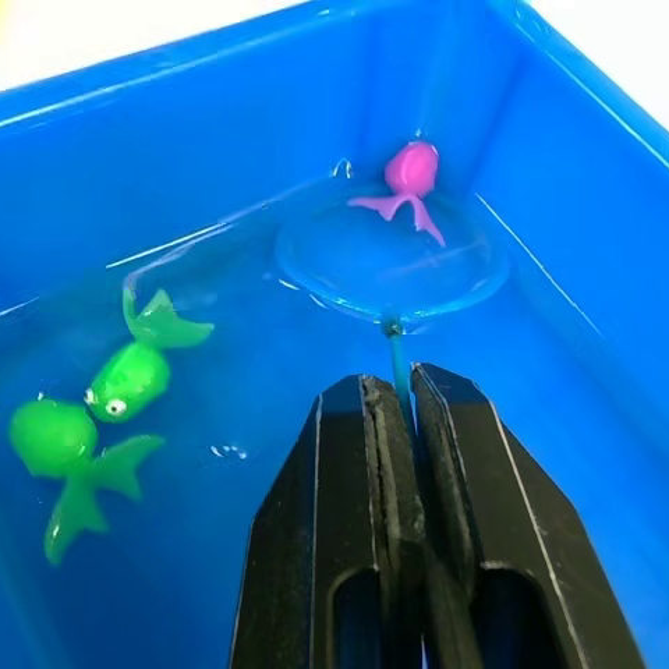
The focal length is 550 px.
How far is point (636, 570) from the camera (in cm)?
15.0
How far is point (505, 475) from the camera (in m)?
0.06
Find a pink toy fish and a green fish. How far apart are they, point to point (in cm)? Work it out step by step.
Pink toy fish: pixel (411, 170), depth ≈ 18.2 cm
Green fish: pixel (135, 375), depth ≈ 14.2 cm
Difference across the image ≈ 10.1 cm
Depth difference = 18.2 - 14.2 = 4.0 cm
Straight-line distance = sqrt(difference across the image^2 + depth difference^2) = sqrt(10.1^2 + 4.0^2) = 10.9 cm
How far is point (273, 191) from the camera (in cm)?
17.6
